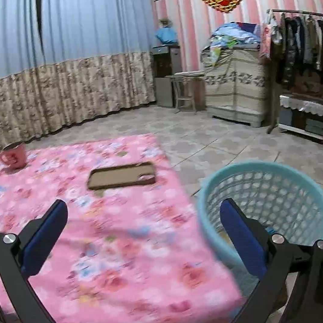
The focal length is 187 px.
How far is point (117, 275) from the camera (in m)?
0.187
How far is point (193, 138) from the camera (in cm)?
171.7
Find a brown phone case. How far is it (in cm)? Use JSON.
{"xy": [122, 175], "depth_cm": 40.0}
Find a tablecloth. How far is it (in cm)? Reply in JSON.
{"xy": [112, 234], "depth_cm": 24.8}
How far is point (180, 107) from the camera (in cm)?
281.0
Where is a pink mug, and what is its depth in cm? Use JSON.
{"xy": [13, 156], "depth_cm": 46.0}
